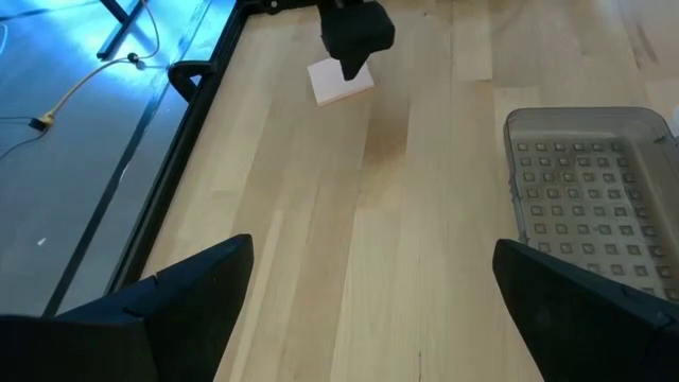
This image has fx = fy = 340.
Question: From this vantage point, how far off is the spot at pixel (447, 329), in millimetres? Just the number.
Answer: 287

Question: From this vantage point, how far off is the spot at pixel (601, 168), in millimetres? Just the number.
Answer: 311

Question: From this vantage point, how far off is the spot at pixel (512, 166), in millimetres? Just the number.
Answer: 317

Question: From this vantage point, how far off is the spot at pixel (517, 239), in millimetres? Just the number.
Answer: 307

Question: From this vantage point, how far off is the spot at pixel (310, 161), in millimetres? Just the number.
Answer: 408

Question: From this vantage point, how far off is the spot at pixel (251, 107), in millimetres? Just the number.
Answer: 480

